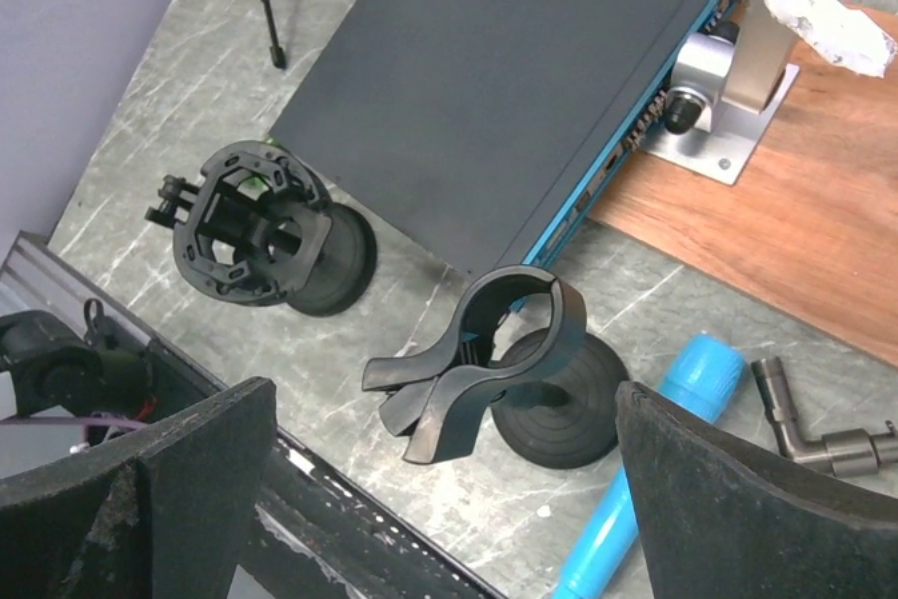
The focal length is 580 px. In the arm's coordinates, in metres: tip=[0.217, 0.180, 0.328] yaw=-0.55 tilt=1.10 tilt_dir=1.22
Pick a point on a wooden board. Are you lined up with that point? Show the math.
Wooden board: pixel (877, 200)
Spot straight below the gripper: (613, 417)
Error right in the picture ≈ 0.183 m
Error up in the picture ≈ 0.143 m
Picture right, in the arm's axes = (cos(yaw), sin(yaw)) = (cos(-0.55), sin(-0.55)) = (0.853, -0.523)
Picture up, in the arm's axes = (-sin(yaw), cos(yaw)) = (0.523, 0.853)
Move = error right × picture right + error up × picture up = 0.183 × (0.853, -0.523) + 0.143 × (0.523, 0.853) = (0.231, 0.026) m
Target = tip + move = (0.217, 0.180) + (0.231, 0.026) = (0.448, 0.206) m
Distance to move = √(0.231² + 0.026²) = 0.232 m
Lined up (within 0.02 m)? 0.232 ≥ 0.02, so no
